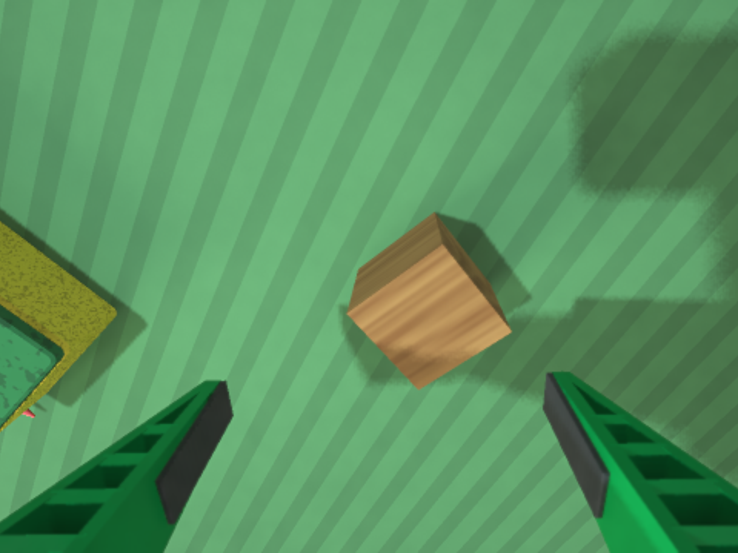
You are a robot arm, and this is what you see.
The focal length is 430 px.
<question>camera to the surface at (686, 3) distance pls
(Unit: centimeters) No need to be exact. Leave out the unit.</question>
<answer>13</answer>
<question>The block at (426, 303) and the surface at (192, 377): which of them is farther from the lens?</question>
<answer>surface at (192, 377)</answer>
<question>Give the 3D distance separating the block at (426, 303) and the surface at (617, 209). (Unit: centimeters) No need to be exact. Leave out the unit.</question>
<answer>8</answer>
<question>Judge whether the surface at (308, 535) lies more than 13 centimeters away from the camera. Return a boolean.</question>
<answer>true</answer>
